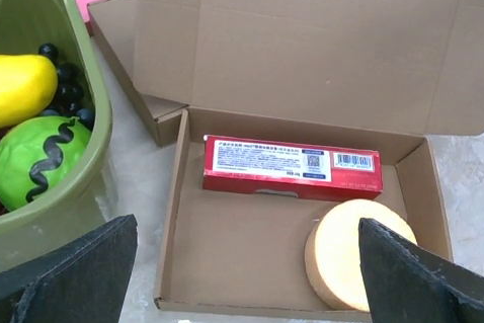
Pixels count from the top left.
Q1. Is the long red carton at (242, 166) currently to the left of your hand? Reply YES or NO.
A1. YES

Q2. In the picture, would the box at (316, 29) be moved right or left to get to the long red carton at (242, 166)?
A2. left

Q3. do the fingertips undershoot the long red carton at (242, 166) when the gripper goes 26 cm forward? Reply YES or NO.
A3. NO

